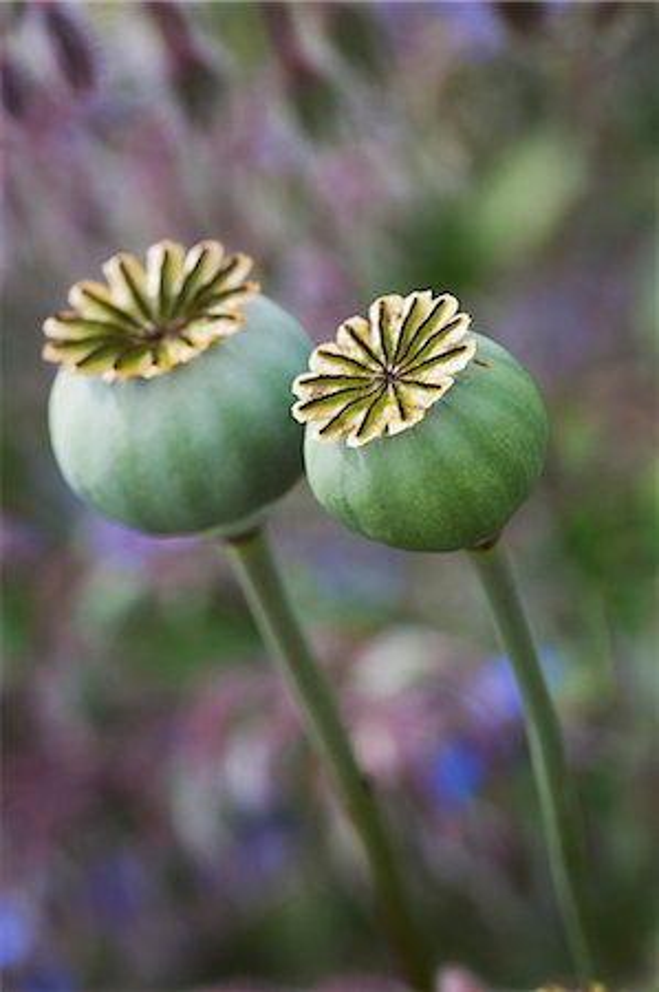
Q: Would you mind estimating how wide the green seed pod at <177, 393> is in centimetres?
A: 4 cm
